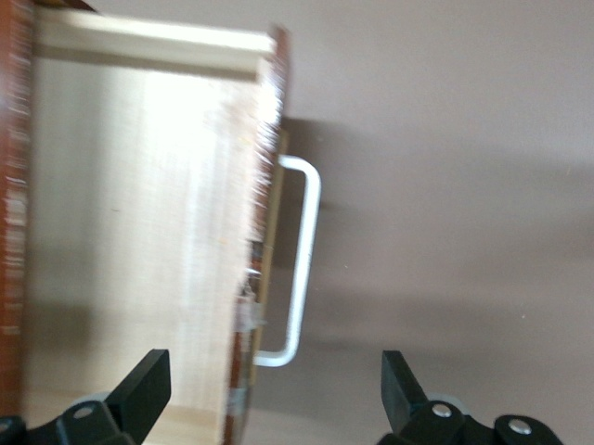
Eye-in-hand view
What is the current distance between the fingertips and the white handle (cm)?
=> ~13.1 cm.
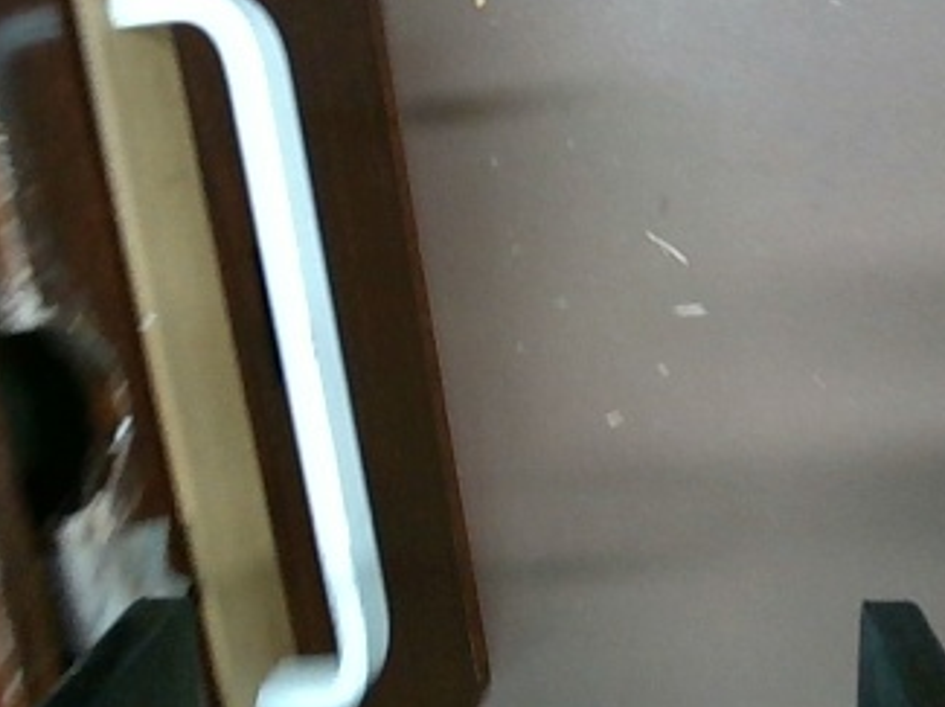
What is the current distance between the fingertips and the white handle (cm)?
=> ~10.6 cm.
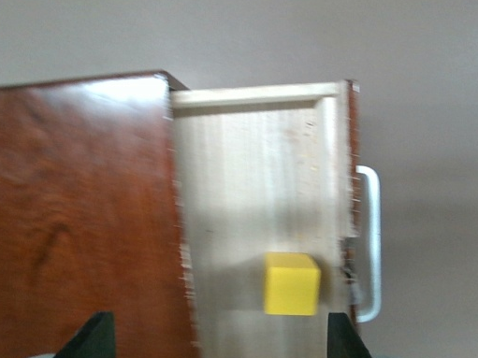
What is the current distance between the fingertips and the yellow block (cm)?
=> ~19.4 cm.
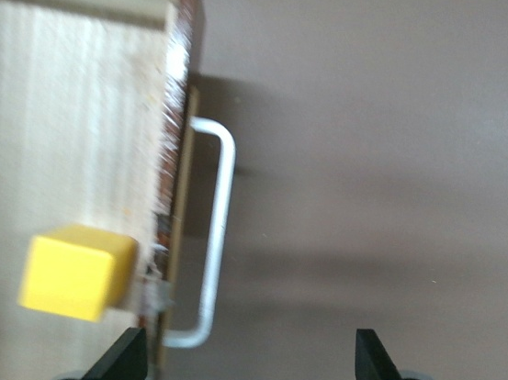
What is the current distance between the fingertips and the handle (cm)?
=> ~12.2 cm.
